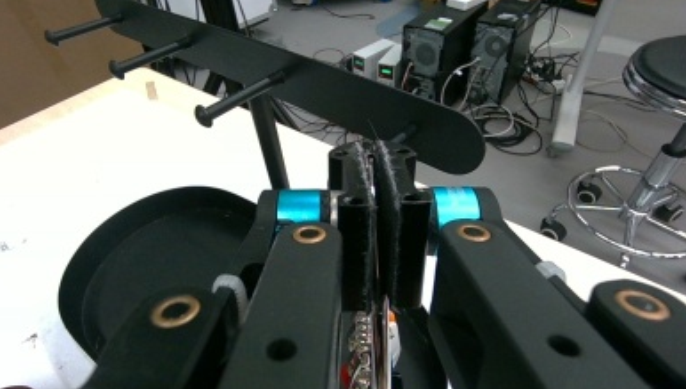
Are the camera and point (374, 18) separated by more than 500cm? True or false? False.
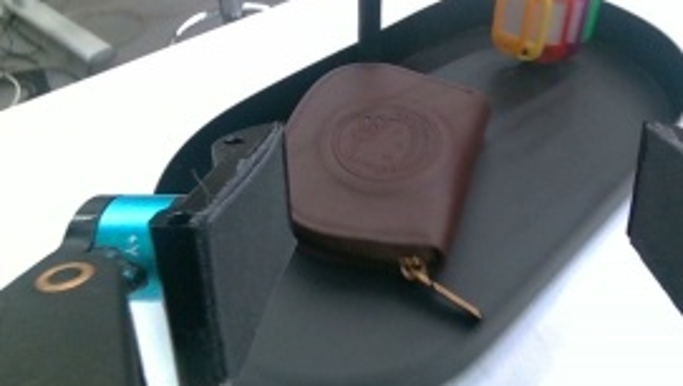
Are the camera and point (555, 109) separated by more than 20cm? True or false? True.
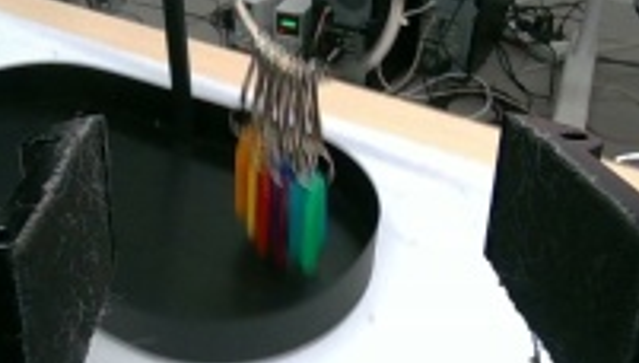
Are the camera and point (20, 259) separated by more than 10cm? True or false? False.
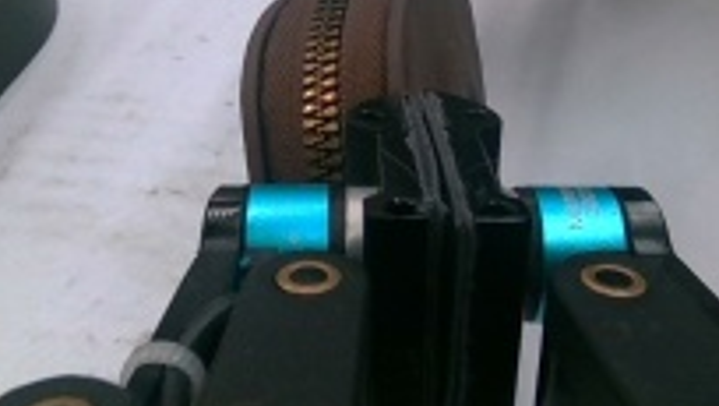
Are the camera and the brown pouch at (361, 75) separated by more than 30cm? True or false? False.
